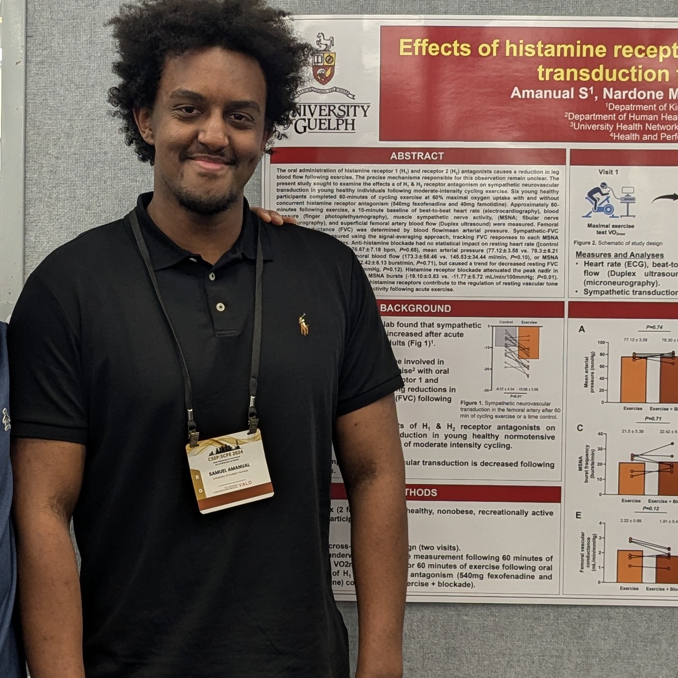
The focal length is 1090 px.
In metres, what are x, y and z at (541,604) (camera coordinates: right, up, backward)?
(0.29, -0.37, -1.54)

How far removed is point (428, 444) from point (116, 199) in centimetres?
55

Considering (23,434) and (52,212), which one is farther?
(52,212)

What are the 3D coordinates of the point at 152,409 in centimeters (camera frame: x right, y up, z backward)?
(-21, -8, -122)

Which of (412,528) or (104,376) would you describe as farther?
(412,528)

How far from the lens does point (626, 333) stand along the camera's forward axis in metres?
1.54

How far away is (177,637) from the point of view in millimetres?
1217

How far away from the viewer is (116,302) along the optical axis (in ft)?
4.08

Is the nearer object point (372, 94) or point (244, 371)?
point (244, 371)

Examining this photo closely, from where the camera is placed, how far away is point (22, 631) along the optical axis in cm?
123

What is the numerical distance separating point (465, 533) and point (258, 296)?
49 centimetres

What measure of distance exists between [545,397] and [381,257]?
0.99 ft

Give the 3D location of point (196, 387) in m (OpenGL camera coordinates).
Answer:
(-0.16, -0.05, -1.24)

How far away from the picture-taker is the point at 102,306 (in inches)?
48.7

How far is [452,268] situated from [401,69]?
285mm

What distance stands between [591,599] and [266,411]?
0.60 m

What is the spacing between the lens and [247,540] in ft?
4.09

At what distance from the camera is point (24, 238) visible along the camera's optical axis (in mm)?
1515

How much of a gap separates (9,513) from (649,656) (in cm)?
91

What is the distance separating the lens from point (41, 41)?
1.51 metres

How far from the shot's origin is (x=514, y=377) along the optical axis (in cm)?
154
